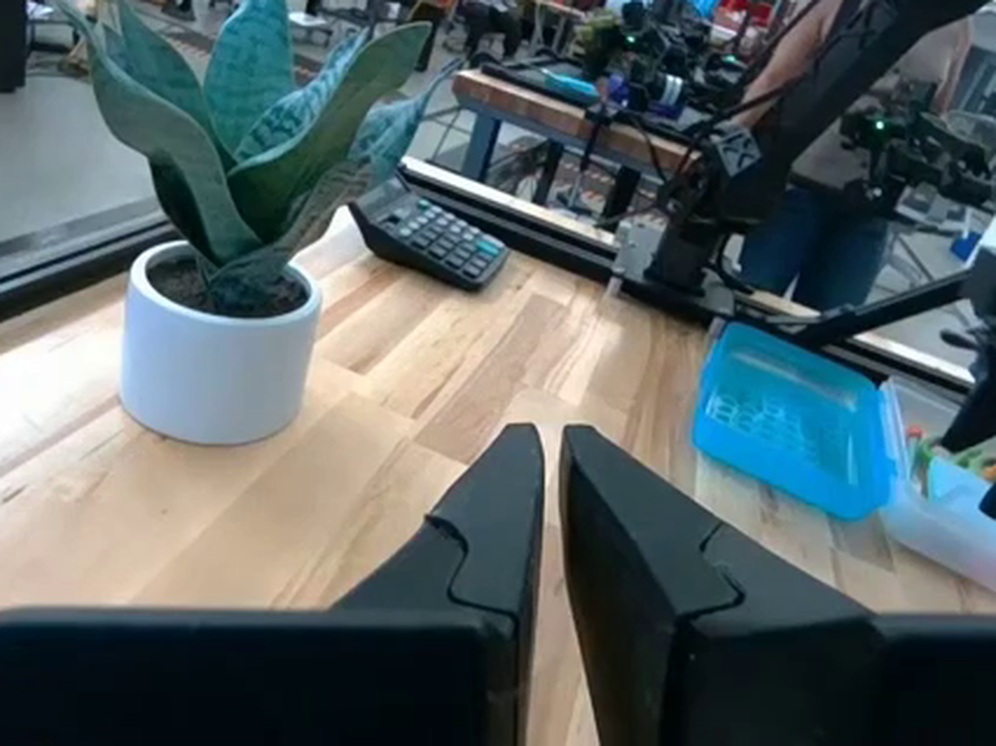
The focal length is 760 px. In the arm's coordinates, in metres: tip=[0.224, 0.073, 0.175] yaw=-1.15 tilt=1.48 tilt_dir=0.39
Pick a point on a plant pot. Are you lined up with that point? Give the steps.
Plant pot: pixel (216, 368)
Going straight down, the gripper lands: below the picture
Error right in the picture ≈ -0.111 m
Error up in the picture ≈ 0.239 m
Picture right, in the arm's axes = (cos(yaw), sin(yaw)) = (cos(-1.15), sin(-1.15)) = (0.408, -0.913)
Picture up, in the arm's axes = (-sin(yaw), cos(yaw)) = (0.913, 0.408)
Move = error right × picture right + error up × picture up = -0.111 × (0.408, -0.913) + 0.239 × (0.913, 0.408) = (0.173, 0.199) m
Goal = tip + move = (0.224, 0.073) + (0.173, 0.199) = (0.397, 0.272) m
Length of the move = √(0.173² + 0.199²) = 0.264 m
Lined up (within 0.02 m)? 0.264 ≥ 0.02, so no
